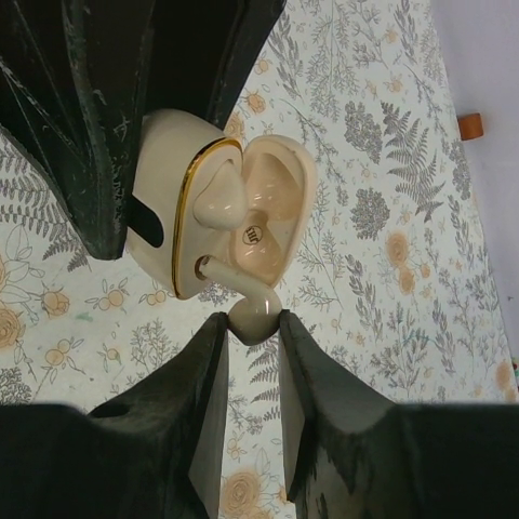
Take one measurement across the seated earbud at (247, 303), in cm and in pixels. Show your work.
Physical span ~ 2.6 cm
Endpoints: (224, 263), (267, 337)
Span in the image = sqrt((267 - 224)**2 + (337 - 263)**2) = 86 px
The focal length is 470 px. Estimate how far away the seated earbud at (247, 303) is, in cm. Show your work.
Distance = focal length * physical span / span in the image = 470 * 2.6 / 86 = 14.2 cm
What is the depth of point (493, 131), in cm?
61.2
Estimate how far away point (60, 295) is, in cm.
33.9
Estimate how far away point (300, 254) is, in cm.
46.4
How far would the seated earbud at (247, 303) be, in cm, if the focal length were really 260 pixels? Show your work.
Distance = focal length * physical span / span in the image = 260 * 2.6 / 86 = 7.9 cm
